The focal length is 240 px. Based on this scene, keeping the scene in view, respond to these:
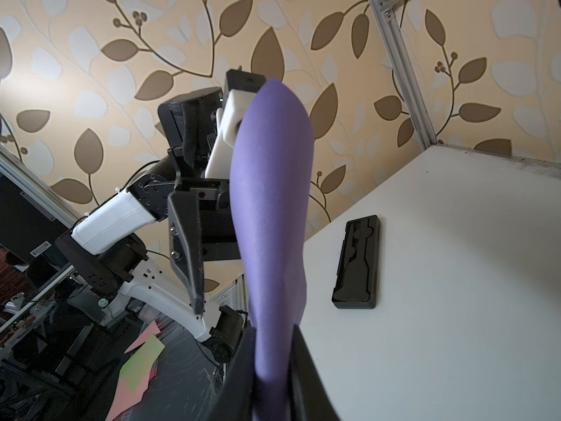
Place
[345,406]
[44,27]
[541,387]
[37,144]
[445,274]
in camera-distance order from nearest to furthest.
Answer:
[541,387] < [345,406] < [445,274] < [44,27] < [37,144]

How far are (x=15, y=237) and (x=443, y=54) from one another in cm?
131.3

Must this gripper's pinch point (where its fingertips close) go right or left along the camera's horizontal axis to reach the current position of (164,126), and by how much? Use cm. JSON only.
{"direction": "left", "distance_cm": 12.8}

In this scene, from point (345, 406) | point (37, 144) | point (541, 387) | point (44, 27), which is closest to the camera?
point (541, 387)

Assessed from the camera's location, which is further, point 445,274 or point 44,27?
point 44,27

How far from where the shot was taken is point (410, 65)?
707 millimetres

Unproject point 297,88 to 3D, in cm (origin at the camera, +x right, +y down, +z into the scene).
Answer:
(5.0, -33.5, 69.3)

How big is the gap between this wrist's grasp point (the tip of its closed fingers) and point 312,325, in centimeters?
51.2

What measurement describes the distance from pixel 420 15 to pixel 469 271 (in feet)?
1.867

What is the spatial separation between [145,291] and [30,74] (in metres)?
0.599

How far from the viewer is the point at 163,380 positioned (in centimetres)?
72.6

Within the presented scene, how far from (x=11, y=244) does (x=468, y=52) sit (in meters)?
1.335

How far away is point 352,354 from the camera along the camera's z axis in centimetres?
46.3

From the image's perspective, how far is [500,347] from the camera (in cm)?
34.9

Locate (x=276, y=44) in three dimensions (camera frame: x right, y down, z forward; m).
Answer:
(-0.012, -0.425, 0.642)

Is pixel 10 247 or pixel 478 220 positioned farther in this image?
pixel 10 247

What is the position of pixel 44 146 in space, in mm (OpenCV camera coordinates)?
(-651, -164, 613)

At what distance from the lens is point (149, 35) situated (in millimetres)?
576

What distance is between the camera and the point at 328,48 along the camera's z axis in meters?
0.673

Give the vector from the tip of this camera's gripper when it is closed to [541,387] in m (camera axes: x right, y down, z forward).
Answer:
(0.318, 0.151, 0.207)

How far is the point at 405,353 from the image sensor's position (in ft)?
1.355

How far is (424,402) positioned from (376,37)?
803 mm

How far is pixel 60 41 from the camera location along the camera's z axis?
54.3 centimetres

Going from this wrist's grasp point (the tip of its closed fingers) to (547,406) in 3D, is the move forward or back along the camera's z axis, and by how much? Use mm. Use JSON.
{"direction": "forward", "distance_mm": 195}

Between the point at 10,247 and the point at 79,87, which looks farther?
the point at 10,247

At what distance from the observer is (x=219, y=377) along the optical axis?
606 mm

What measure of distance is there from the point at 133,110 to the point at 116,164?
0.156 metres
